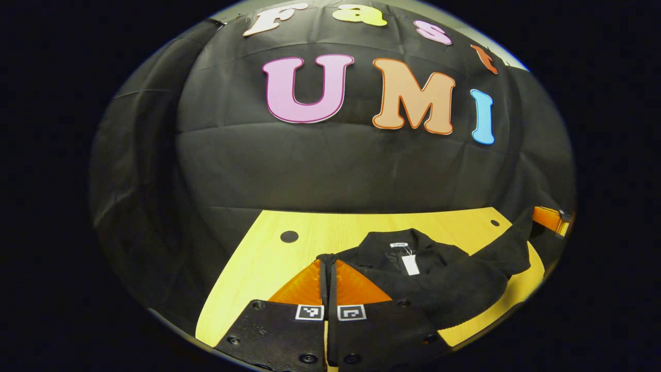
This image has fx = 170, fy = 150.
The difference in camera distance, the spot at 285,186 minus the black garment at 439,279, is three hundred seventeen millimetres.
By my estimate, the spot at 362,239 is four hundred thirty-one millimetres from the camera.
Measured in 3D, the distance from the spot at 362,239 to the black garment at 439,279 is two hundred forty-seven millimetres.
